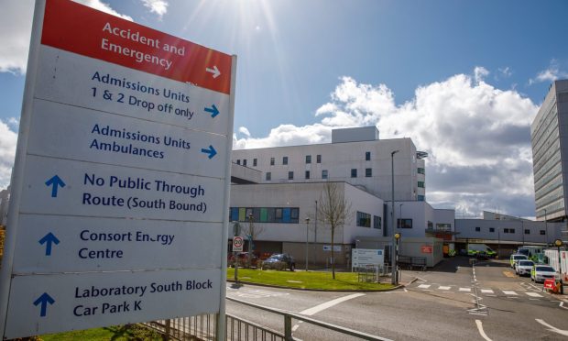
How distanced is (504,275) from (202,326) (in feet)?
131

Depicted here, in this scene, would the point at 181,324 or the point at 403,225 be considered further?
the point at 403,225

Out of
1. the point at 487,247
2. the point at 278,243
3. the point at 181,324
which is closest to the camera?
the point at 181,324

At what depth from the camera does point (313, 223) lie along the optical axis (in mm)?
50375

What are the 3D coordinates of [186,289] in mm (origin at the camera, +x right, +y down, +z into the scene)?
(-1119, 1360, 4523)

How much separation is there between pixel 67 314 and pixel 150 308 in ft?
2.65

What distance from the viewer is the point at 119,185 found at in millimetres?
4148

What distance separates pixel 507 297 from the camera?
21.8m

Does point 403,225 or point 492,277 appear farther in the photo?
point 403,225

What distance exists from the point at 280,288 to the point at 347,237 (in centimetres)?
2878

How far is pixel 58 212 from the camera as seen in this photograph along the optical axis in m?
3.70

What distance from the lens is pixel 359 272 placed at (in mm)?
29094

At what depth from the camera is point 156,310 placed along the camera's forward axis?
4277 millimetres

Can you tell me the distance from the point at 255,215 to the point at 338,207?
13.1 m

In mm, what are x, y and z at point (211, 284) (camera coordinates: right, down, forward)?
(-876, 1371, 4742)

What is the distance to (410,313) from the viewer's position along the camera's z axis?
50.5ft

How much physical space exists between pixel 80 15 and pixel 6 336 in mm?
3081

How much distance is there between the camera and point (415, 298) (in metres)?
20.2

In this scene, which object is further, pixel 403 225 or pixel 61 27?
pixel 403 225

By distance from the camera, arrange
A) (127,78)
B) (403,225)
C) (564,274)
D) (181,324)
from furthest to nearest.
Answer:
1. (403,225)
2. (564,274)
3. (181,324)
4. (127,78)

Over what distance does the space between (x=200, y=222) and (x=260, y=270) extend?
2884 cm

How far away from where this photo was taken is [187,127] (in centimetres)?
469

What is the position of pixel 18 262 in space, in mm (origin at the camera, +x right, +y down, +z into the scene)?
(-2331, 809, 3467)
